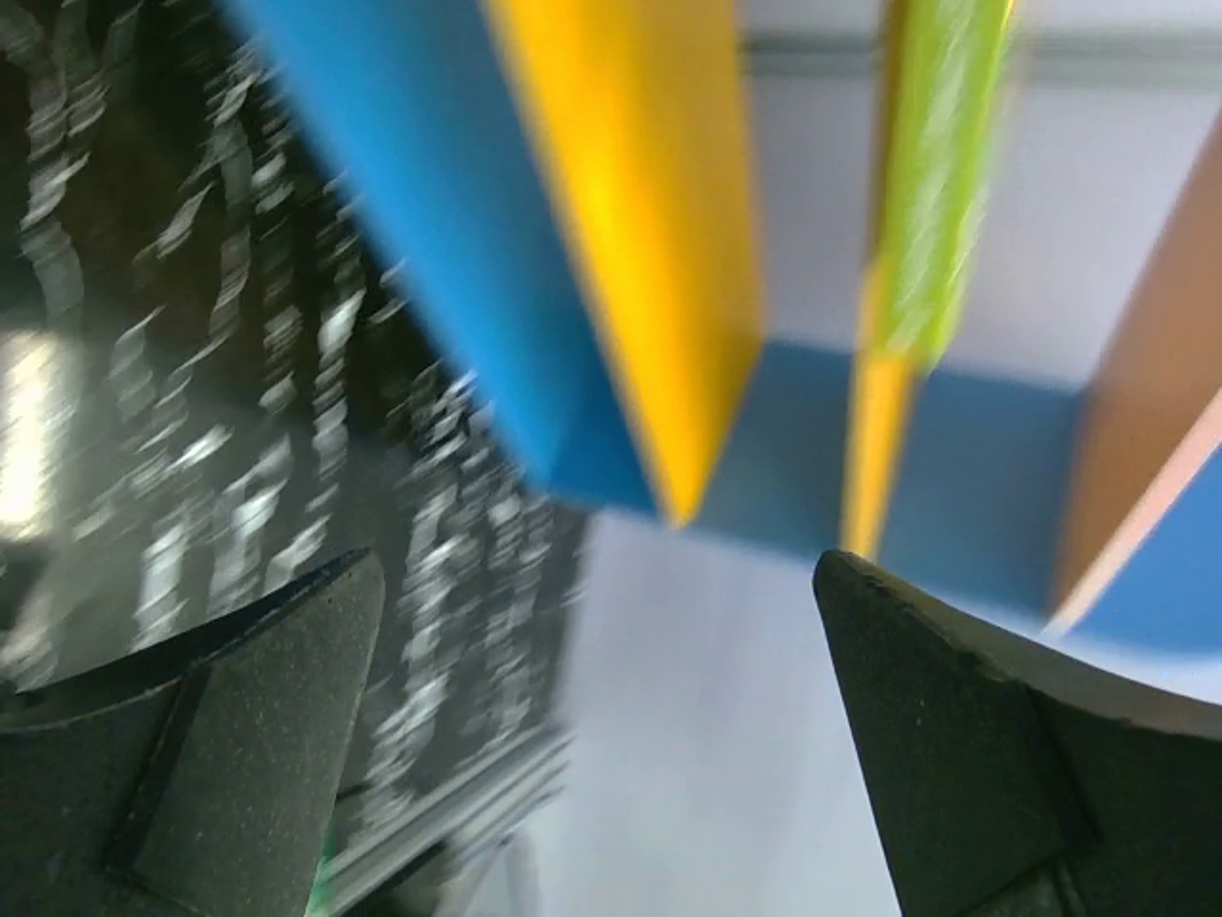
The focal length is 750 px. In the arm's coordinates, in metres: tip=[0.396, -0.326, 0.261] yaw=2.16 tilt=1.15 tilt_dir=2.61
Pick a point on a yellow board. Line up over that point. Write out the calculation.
Yellow board: pixel (631, 211)
Going straight down, the gripper lands: left of the image
Offset right in the image ≈ 0.236 m
Offset up in the image ≈ 0.032 m
Image right, in the arm's axes = (cos(yaw), sin(yaw)) = (cos(2.16), sin(2.16)) = (-0.556, 0.831)
Image up, in the arm's axes = (-sin(yaw), cos(yaw)) = (-0.831, -0.556)
Move = offset right × image right + offset up × image up = 0.236 × (-0.556, 0.831) + 0.032 × (-0.831, -0.556) = (-0.158, 0.178) m
New position = tip + move = (0.396, -0.326) + (-0.158, 0.178) = (0.238, -0.148) m
Distance to move = √((-0.158)² + 0.178²) = 0.238 m
Already lined up (within 0.02 m)? 0.238 ≥ 0.02, so no
